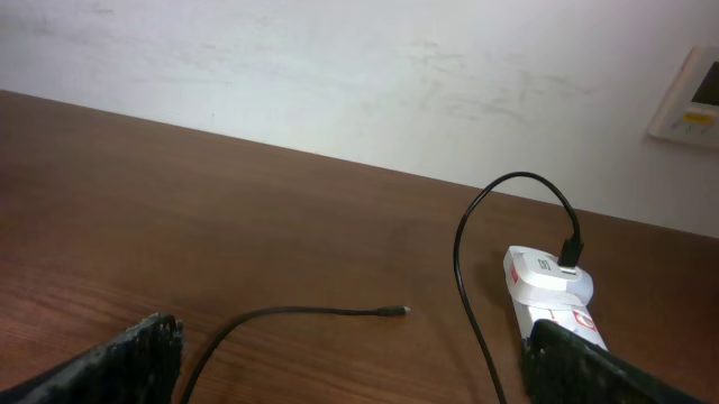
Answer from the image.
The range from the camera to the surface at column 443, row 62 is 21 inches.
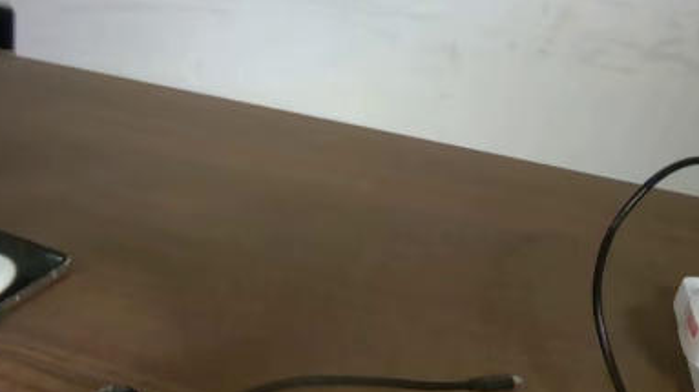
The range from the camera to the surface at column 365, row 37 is 24 inches.
